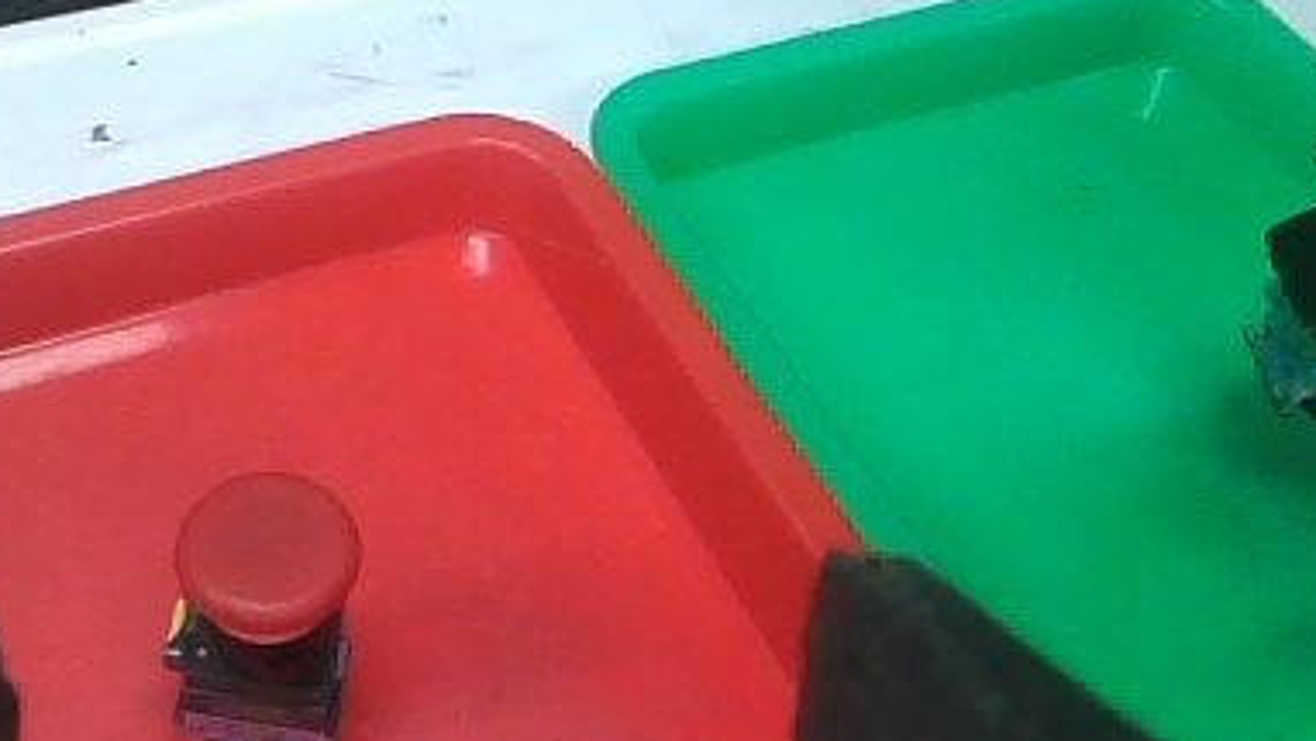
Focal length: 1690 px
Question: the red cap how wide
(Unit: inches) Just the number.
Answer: 1.5

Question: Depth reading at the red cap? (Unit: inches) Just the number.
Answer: 13.7

